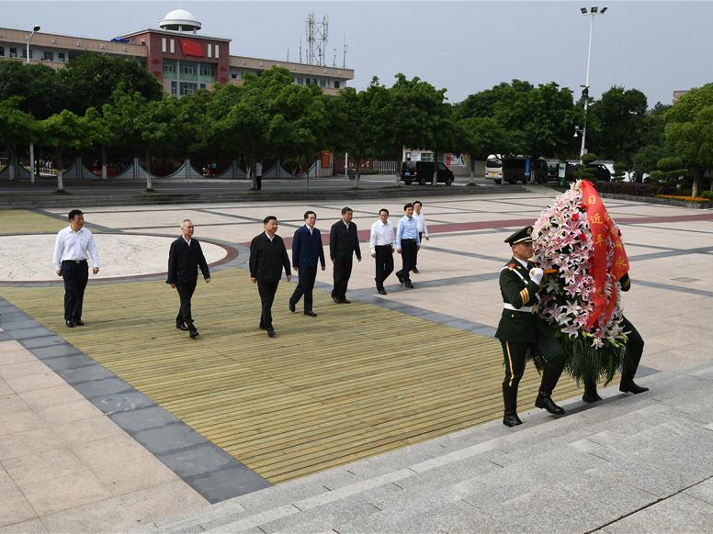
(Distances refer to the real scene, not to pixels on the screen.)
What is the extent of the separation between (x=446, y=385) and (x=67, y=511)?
180 inches

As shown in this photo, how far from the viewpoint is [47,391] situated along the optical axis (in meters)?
7.82

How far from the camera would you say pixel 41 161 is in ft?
179

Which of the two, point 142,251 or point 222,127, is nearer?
point 142,251

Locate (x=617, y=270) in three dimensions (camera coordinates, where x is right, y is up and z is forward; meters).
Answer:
(2.48, -0.03, 6.71)

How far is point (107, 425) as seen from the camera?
694cm

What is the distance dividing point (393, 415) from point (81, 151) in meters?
44.1

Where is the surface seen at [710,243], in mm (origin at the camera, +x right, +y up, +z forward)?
(11515, 762, 23037)

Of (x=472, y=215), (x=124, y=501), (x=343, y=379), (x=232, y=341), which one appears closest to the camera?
(x=124, y=501)

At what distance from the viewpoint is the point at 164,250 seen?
18394mm

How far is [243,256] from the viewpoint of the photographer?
17.5 metres

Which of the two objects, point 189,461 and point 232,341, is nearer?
point 189,461

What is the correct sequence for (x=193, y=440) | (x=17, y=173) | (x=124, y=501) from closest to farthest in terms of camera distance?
(x=124, y=501)
(x=193, y=440)
(x=17, y=173)

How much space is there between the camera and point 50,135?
33.5 m

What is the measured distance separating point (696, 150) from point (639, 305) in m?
33.1

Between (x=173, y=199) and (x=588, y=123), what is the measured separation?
3283 cm

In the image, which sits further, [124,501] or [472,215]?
[472,215]

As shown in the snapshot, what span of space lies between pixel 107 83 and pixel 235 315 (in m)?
40.8

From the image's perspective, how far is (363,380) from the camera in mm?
8543

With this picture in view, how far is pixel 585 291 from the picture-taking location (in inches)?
254

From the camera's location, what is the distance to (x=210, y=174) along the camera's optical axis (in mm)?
56071

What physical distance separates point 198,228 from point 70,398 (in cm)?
1588

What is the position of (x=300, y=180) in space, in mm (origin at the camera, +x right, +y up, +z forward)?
(-4599, 7178, 57820)
